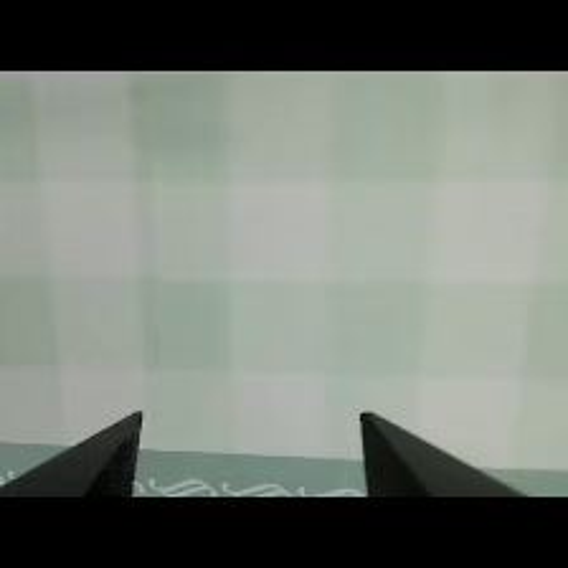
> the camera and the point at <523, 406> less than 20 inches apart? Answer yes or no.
yes
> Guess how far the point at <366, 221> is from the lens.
10 inches
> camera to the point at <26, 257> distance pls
11 inches
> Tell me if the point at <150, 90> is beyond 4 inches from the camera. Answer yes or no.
yes
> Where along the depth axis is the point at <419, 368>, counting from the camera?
10 inches
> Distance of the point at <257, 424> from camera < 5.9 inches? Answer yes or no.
no
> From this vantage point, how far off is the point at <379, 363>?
10 inches
